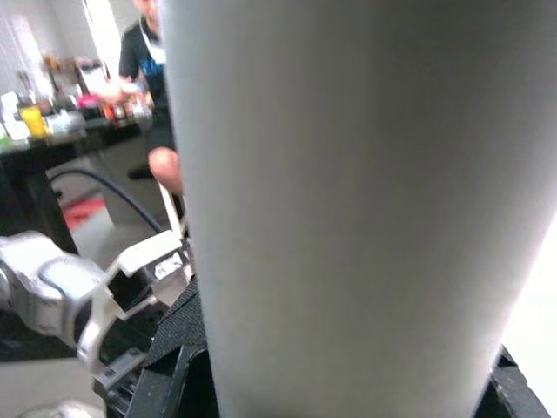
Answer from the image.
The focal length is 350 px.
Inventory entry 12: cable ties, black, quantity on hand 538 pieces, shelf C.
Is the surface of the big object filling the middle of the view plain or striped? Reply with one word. Plain
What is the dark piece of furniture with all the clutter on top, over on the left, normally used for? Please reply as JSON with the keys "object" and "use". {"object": "table", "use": "holding things and working on"}
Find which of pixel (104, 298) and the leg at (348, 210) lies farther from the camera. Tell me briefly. I'd go with pixel (104, 298).
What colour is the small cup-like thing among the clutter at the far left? Bright yellow
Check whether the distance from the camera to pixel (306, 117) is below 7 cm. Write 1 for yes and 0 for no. 1
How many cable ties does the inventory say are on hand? The inventory lists 538 pieces on hand.
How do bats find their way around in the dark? Many bats use echolocation, making high-pitched calls and listening for the echoes.
